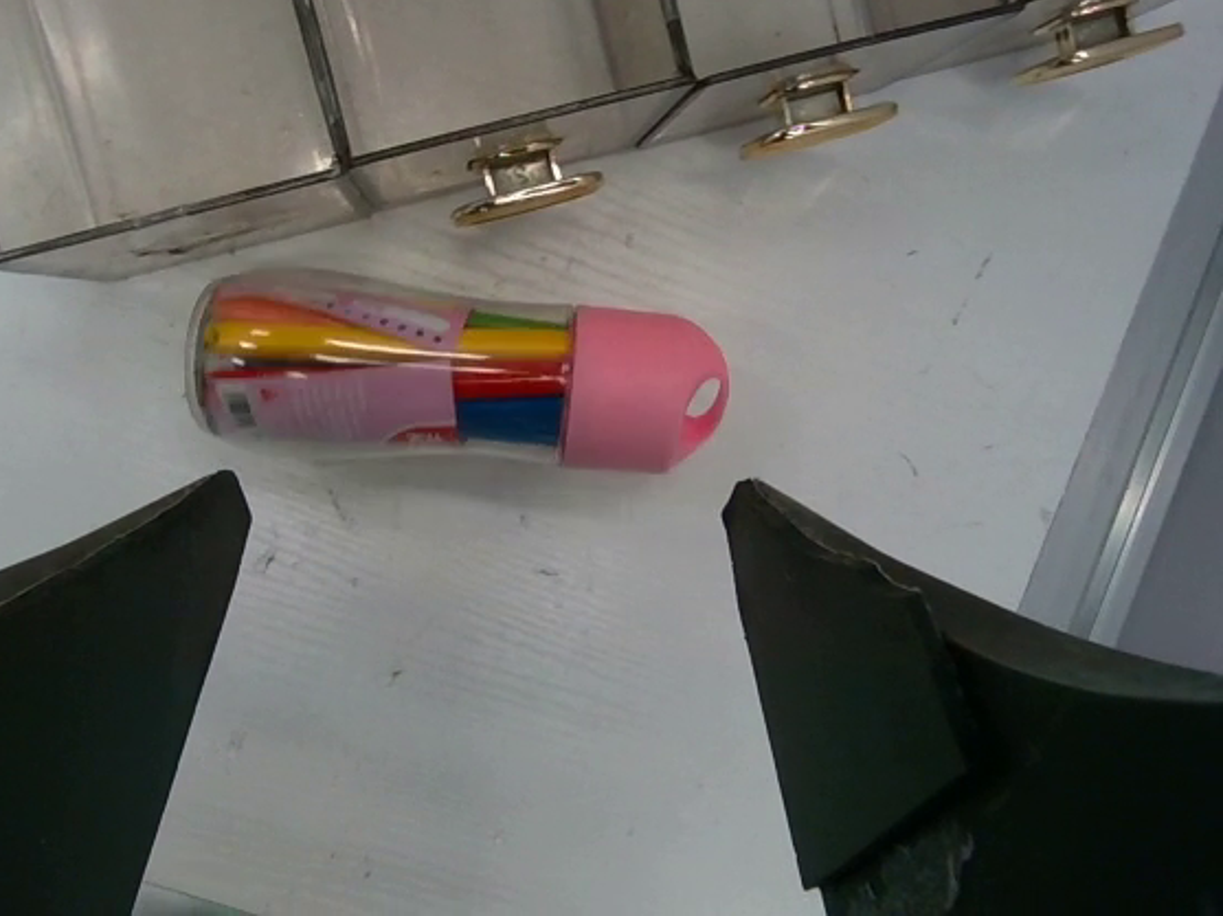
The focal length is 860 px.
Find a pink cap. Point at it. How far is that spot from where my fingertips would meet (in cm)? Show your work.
Where the fingertips would meet: pixel (484, 497), depth: about 14.9 cm
Pink cap: pixel (635, 389), depth: about 21.3 cm
Forward = object depth - fingertip depth = 21.3 - 14.9 = 6.4 cm
Right of the fingertips: about 3.5 cm
Down from the fingertips: about -2.0 cm
Distance = sqrt(forward^2 + right^2 + down^2) = sqrt(6.4^2 + 3.5^2 + (-2.0)^2) = 7.6 cm
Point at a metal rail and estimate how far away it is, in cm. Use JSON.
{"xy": [1136, 411], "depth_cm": 28.0}
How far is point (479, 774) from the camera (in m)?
0.264
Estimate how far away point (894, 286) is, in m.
0.264
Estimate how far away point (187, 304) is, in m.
0.247
